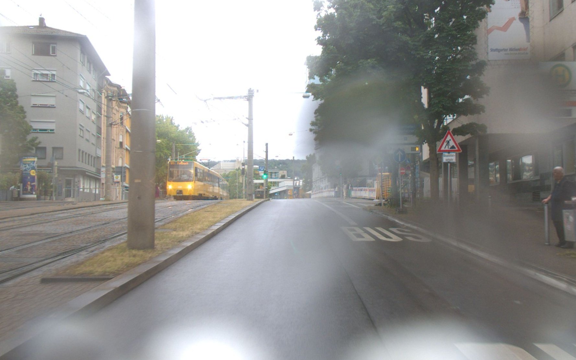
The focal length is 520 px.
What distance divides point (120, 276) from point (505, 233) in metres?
9.06

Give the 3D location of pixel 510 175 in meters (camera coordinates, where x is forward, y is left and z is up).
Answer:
(27.44, -11.78, 0.22)

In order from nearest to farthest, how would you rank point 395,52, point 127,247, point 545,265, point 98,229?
point 545,265
point 127,247
point 98,229
point 395,52

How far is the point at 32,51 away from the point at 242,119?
31580mm

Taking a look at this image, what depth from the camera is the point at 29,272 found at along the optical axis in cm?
799

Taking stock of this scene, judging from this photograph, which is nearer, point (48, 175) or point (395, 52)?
point (395, 52)

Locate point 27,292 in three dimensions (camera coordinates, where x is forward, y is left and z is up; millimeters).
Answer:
(6503, 3195, -1308)

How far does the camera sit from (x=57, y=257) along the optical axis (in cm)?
986

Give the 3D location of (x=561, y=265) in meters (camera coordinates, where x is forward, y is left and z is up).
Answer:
(7.85, -4.14, -1.24)

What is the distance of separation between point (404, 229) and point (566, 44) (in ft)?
36.1

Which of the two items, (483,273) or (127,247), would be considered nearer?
(483,273)

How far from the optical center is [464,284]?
737 centimetres

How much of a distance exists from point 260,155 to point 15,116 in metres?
27.2

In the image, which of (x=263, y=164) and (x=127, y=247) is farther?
(x=263, y=164)

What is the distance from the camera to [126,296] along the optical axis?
6.73 m

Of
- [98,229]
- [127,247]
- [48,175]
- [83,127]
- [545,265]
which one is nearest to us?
[545,265]

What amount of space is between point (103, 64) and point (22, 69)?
12.8 metres

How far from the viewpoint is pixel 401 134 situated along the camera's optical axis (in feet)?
87.9

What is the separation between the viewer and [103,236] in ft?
42.2

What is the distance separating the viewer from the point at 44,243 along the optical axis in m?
11.5

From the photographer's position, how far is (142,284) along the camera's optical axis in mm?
7201

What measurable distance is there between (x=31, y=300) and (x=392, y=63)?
18.7 meters

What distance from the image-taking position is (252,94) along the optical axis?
125ft
